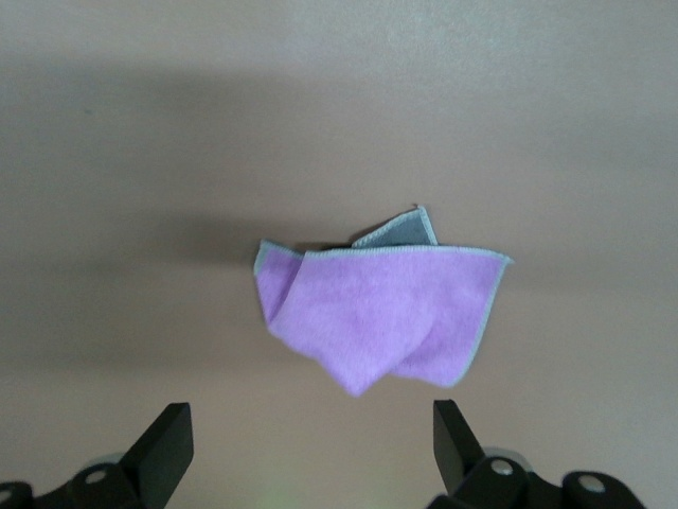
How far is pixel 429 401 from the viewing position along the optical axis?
0.398m

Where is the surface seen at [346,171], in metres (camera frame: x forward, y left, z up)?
(0.296, -0.004, 0.061)

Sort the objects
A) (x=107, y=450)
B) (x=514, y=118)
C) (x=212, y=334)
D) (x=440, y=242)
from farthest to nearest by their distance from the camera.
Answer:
(x=107, y=450)
(x=212, y=334)
(x=440, y=242)
(x=514, y=118)

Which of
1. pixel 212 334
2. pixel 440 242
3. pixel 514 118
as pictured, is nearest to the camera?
pixel 514 118

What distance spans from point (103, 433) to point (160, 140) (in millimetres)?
293

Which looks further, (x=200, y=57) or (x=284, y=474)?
(x=284, y=474)

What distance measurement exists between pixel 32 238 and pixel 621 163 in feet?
1.458

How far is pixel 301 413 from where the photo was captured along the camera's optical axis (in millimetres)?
395

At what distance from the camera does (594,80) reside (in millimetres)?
277

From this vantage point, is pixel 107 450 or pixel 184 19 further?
pixel 107 450

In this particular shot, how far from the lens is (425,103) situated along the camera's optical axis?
27.8 cm

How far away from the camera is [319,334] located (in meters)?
0.318

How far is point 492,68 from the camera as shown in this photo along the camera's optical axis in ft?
0.888

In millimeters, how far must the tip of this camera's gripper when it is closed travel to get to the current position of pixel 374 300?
166

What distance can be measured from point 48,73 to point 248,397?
0.966 ft

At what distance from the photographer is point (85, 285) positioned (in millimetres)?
324

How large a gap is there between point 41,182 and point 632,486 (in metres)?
0.661

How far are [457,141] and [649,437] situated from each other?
399 millimetres

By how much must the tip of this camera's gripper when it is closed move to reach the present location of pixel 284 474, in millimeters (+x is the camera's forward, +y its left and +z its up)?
(267, 50, -171)

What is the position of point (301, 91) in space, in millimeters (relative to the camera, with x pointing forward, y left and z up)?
(271, 27, 109)

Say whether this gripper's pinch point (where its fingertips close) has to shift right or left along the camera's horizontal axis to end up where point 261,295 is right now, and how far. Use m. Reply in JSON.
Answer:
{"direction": "left", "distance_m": 0.054}

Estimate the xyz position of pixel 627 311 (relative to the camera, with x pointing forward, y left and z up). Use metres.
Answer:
(0.363, -0.256, -0.049)

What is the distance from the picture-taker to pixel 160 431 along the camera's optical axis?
0.412 ft

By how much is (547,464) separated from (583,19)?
16.96 inches

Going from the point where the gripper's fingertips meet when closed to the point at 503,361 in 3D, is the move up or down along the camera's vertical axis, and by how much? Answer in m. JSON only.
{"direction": "down", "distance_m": 0.038}

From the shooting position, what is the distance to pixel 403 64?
267 mm

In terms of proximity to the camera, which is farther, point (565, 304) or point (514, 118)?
point (565, 304)
